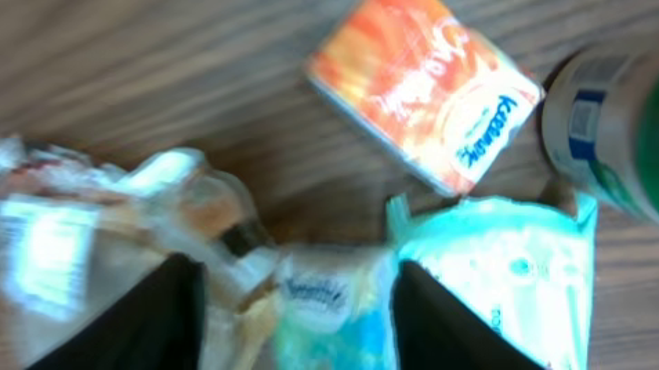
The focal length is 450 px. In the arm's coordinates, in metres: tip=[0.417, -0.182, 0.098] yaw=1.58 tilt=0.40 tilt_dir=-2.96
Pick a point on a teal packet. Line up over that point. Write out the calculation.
Teal packet: at (506, 250)
Spot straight below the gripper: (309, 185)
Gap right in the picture ≈ 0.076 m
Gap up in the picture ≈ -0.020 m
Picture right, in the arm's axes = (cos(yaw), sin(yaw)) = (cos(1.58), sin(1.58)) = (-0.009, 1.000)
Picture up, in the arm's axes = (-sin(yaw), cos(yaw)) = (-1.000, -0.009)
Move = gap right × picture right + gap up × picture up = 0.076 × (-0.009, 1.000) + (-0.020) × (-1.000, -0.009) = (0.019, 0.076) m
New position = tip + move = (0.417, -0.182) + (0.019, 0.076) = (0.436, -0.106) m
Distance to move = √(0.019² + 0.076²) = 0.078 m
Lined up before the move (within 0.02 m)? 0.078 ≥ 0.02, so no
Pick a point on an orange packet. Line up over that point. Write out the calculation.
Orange packet: at (413, 73)
Spot straight below the gripper: (309, 185)
Gap right in the picture ≈ 0.037 m
Gap up in the picture ≈ 0.047 m
Picture right, in the arm's axes = (cos(yaw), sin(yaw)) = (cos(1.58), sin(1.58)) = (-0.009, 1.000)
Picture up, in the arm's axes = (-sin(yaw), cos(yaw)) = (-1.000, -0.009)
Move = gap right × picture right + gap up × picture up = 0.037 × (-0.009, 1.000) + 0.047 × (-1.000, -0.009) = (-0.047, 0.037) m
New position = tip + move = (0.417, -0.182) + (-0.047, 0.037) = (0.370, -0.145) m
Distance to move = √((-0.047)² + 0.037²) = 0.060 m
Lined up before the move (within 0.02 m)? 0.060 ≥ 0.02, so no
